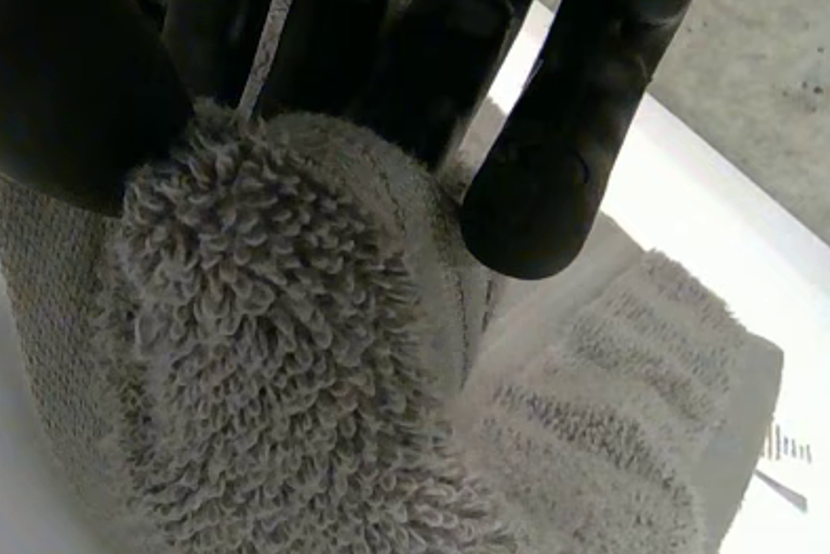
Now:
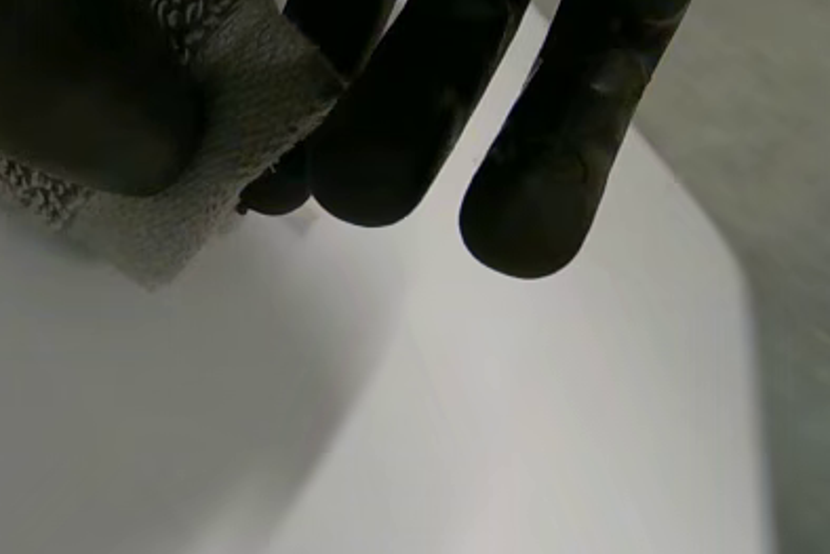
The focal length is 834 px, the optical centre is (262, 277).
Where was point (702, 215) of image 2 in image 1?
out of view
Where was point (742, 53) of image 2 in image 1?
out of view
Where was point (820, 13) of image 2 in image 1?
out of view
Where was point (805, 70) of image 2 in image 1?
out of view
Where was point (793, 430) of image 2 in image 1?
out of view
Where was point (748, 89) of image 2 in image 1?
out of view
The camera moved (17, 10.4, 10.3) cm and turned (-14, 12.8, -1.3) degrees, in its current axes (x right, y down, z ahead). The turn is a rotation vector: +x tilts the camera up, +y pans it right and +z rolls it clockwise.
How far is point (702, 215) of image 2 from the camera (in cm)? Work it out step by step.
Same point in image 1: out of view, so can't triangulate
Depth ≈ 55.8 cm
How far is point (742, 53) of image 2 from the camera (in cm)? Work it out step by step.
Same point in image 1: out of view, so can't triangulate
Depth ≈ 53.4 cm
